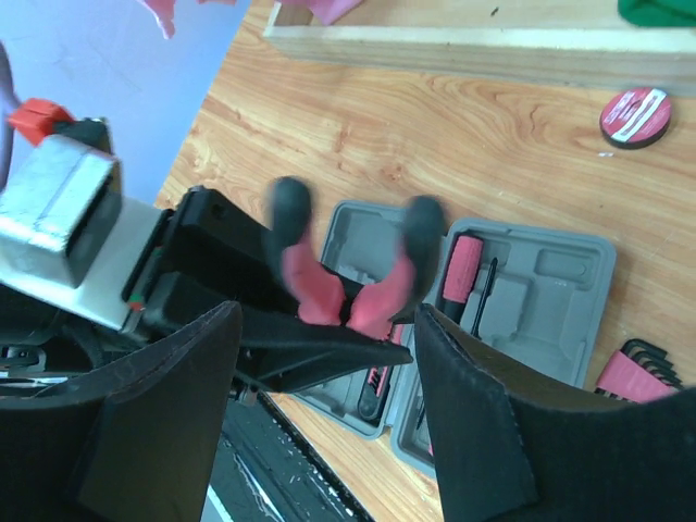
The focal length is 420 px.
Please determine whether point <511, 474> is closer to the camera than point <533, 109>.
A) No B) Yes
Answer: B
How much farther than point <91, 439> is point <128, 149> from the camera?
A) 39.6 cm B) 62.7 cm
Answer: B
Ranking point <337, 446> and point <109, 61> by distance from the camera, which comes out farther?
A) point <109, 61> B) point <337, 446>
Answer: A
What is the depth value of point <83, 280>?
A) 16.6 cm B) 9.4 cm C) 29.6 cm
Answer: A
Length of the straight line joining point <533, 109> and point <337, 446>?
A) 138.5 cm B) 69.6 cm C) 17.6 cm D) 35.0 cm
Answer: D
